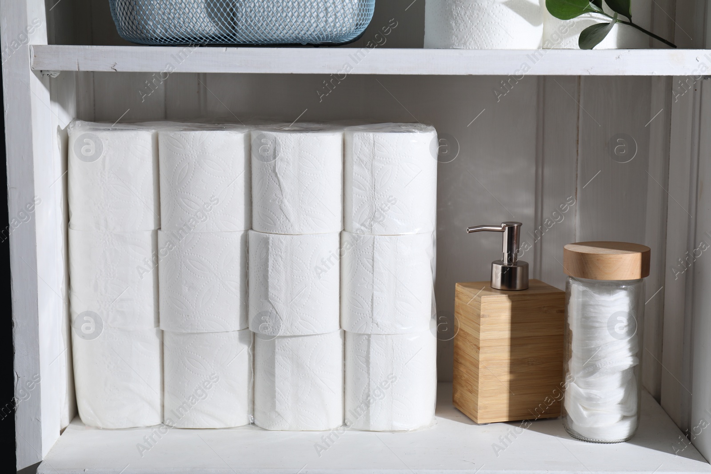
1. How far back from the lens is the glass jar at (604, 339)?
0.860 metres
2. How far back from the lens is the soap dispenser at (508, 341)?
0.898 metres
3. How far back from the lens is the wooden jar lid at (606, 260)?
0.844 metres
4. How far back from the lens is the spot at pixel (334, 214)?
0.855 metres
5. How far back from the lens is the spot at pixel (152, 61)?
0.803 metres
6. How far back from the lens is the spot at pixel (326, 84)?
0.973 metres
